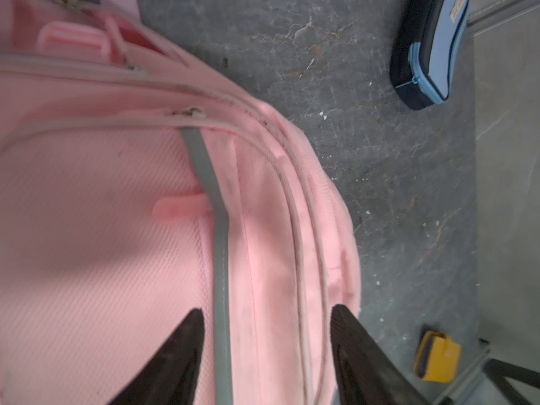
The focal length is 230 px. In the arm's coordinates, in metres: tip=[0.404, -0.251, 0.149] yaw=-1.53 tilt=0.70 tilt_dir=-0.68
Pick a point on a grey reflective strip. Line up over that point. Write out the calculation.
Grey reflective strip: at (226, 376)
Going straight down, the gripper lands at: (223, 283)
Gap right in the image ≈ 0.004 m
Gap up in the image ≈ -0.055 m
Image right, in the arm's axes = (cos(yaw), sin(yaw)) = (cos(-1.53), sin(-1.53)) = (0.041, -0.999)
Image up, in the arm's axes = (-sin(yaw), cos(yaw)) = (0.999, 0.041)
Move = gap right × image right + gap up × image up = 0.004 × (0.041, -0.999) + (-0.055) × (0.999, 0.041) = (-0.055, -0.006) m
Goal = tip + move = (0.404, -0.251) + (-0.055, -0.006) = (0.349, -0.257) m
Distance to move = √((-0.055)² + (-0.006)²) = 0.055 m
Lined up to begin with (within 0.02 m)? 0.055 ≥ 0.02, so no
